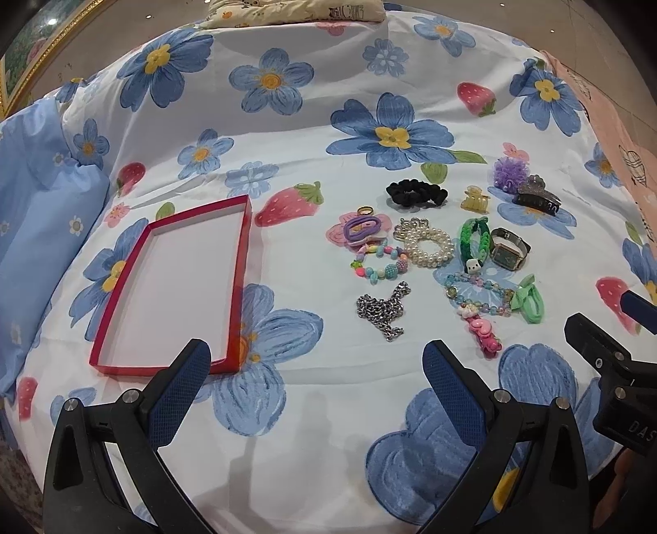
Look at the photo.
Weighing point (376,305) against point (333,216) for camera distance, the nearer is point (376,305).
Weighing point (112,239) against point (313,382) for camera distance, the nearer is point (313,382).
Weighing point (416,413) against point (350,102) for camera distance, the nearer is point (416,413).
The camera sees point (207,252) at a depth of 34.8 centimeters.
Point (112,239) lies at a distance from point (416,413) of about 61.1 centimeters.
